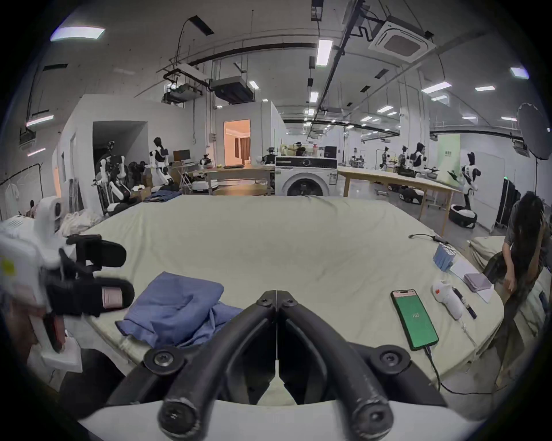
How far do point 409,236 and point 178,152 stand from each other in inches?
233.97

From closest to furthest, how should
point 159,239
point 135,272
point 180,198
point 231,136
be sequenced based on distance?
point 135,272, point 159,239, point 180,198, point 231,136

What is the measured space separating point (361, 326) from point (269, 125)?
6.601 meters

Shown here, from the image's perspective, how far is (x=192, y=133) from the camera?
5.168m

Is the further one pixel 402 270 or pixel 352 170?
pixel 352 170

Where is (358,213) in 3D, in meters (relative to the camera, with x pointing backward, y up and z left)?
(-0.794, 0.038, -0.433)

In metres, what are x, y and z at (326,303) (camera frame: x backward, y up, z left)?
(-0.304, -0.173, -0.105)

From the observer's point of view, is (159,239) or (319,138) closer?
(159,239)

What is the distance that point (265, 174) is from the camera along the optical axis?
1640 mm

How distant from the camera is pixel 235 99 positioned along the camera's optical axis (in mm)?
4820

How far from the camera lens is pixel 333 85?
591.5 centimetres

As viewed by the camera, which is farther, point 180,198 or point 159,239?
point 180,198

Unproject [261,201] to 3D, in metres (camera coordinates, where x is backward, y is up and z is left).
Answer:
(-1.030, 0.125, 0.092)

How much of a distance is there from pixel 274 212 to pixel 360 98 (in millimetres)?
9141

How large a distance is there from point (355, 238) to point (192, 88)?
6.385 m

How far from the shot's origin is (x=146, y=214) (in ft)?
2.554

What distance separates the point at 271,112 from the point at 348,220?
6298mm

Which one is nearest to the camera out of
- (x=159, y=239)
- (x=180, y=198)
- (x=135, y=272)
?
(x=135, y=272)

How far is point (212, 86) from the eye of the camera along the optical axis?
3829 mm

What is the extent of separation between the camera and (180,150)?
4.846m

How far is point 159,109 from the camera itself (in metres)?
3.534

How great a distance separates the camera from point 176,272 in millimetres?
376

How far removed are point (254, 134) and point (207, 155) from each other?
2.830 m
